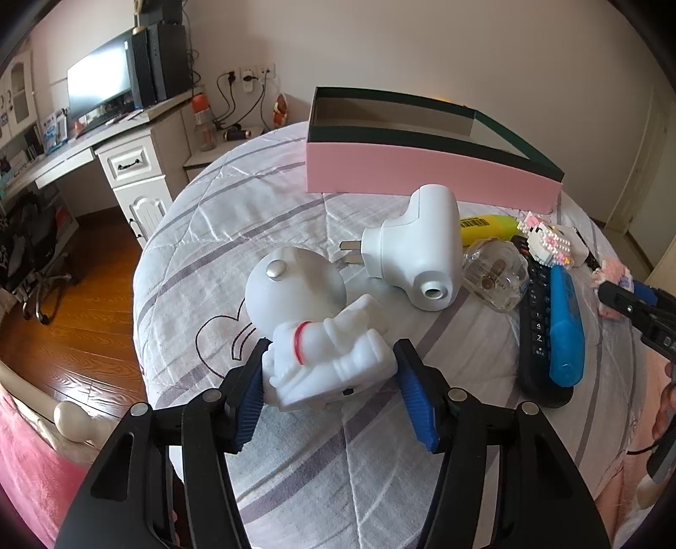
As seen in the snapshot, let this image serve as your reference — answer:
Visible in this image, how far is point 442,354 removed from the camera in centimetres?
11.6

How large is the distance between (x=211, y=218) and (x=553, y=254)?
0.252 metres

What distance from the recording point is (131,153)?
2.107ft

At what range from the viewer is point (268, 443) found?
8.8cm

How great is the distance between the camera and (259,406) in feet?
0.291

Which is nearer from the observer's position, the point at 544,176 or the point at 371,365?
the point at 371,365

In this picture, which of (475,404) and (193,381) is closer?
(475,404)

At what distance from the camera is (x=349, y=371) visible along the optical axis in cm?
8.4

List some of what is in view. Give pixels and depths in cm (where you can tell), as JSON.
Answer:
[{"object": "black remote", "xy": [534, 338], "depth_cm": 10.7}, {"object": "yellow highlighter", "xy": [486, 226], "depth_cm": 16.8}, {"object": "blue highlighter", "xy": [566, 333]}, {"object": "quilt", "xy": [190, 253], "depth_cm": 15.4}]

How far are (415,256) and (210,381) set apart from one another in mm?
109

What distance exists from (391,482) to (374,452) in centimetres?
1.5

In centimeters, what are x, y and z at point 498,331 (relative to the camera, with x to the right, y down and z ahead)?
(9.5, 3.1, 12.4)

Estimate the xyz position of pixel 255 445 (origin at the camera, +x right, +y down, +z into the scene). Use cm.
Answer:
(-3.1, 6.9, 8.8)

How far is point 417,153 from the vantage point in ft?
0.601

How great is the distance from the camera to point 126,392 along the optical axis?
2.220 ft

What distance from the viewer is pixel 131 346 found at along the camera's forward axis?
0.803 m

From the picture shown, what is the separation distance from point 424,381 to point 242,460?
0.260ft

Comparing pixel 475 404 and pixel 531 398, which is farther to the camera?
pixel 531 398
